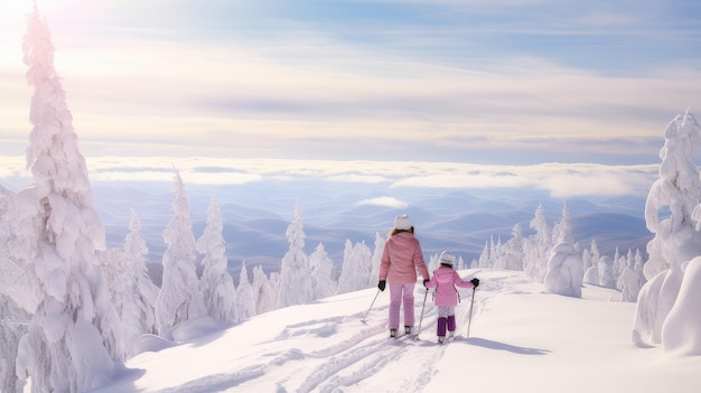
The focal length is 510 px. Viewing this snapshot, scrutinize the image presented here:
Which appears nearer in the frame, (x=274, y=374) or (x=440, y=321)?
(x=274, y=374)

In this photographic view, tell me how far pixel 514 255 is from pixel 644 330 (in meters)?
71.2

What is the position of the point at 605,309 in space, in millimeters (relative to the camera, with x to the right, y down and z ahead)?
(7947, 3528, 15797)

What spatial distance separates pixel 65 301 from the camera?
1531 cm

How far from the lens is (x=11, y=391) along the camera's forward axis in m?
20.4

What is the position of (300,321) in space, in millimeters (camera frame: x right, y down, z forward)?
(-1354, 3407, 13758)

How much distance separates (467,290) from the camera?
20.6 metres

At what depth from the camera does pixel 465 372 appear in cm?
840

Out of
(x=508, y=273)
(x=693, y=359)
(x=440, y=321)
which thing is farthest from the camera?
(x=508, y=273)

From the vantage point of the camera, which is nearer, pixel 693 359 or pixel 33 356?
pixel 693 359

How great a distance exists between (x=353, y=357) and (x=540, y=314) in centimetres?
742

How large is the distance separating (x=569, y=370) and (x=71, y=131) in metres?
15.4

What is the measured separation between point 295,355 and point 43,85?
39.9 feet

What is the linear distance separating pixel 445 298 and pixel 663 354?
4380mm

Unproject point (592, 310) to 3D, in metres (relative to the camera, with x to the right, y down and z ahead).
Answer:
(7.30, 3.44, 15.26)

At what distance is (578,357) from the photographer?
8742mm

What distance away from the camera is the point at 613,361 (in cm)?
815

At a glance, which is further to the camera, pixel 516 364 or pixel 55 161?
pixel 55 161

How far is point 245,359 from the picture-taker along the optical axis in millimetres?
9680

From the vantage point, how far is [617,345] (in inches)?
380

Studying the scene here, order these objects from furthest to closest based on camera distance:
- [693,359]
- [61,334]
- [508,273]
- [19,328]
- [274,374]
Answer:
[508,273], [19,328], [61,334], [274,374], [693,359]

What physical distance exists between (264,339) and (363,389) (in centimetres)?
537

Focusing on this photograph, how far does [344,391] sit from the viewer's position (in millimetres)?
7625
